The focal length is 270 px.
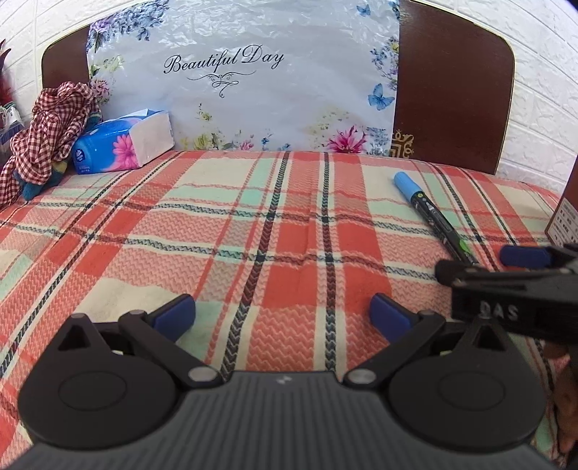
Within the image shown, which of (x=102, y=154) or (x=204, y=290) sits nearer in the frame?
(x=204, y=290)

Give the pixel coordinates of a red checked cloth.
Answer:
[47,127]

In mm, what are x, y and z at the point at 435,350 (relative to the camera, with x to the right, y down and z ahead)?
(55, 42, 79)

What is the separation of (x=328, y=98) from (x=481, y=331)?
0.331 m

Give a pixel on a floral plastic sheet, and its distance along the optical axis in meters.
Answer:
[246, 83], 0.319 meters

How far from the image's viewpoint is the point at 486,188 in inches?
10.87

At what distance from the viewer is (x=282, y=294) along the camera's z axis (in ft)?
0.502

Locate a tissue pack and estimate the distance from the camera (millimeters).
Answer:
(123,145), 284 millimeters

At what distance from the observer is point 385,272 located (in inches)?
6.69

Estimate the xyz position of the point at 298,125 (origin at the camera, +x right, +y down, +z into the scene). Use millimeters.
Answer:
(22, -149, 349)

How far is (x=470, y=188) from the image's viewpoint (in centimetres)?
27.1

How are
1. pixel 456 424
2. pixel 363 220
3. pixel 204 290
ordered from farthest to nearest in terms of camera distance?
1. pixel 363 220
2. pixel 204 290
3. pixel 456 424

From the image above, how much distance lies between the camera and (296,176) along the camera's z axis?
27.5 centimetres

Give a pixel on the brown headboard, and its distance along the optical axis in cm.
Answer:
(452, 90), 28.8 cm

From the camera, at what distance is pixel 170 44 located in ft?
0.940

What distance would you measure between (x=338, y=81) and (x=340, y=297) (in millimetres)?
286

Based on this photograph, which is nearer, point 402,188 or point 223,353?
point 223,353

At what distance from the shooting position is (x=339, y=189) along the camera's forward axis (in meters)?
0.253

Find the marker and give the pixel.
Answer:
(430, 213)

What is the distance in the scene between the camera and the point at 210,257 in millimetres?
176

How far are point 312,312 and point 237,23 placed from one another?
352 mm

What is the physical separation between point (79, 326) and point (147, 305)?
7.2cm
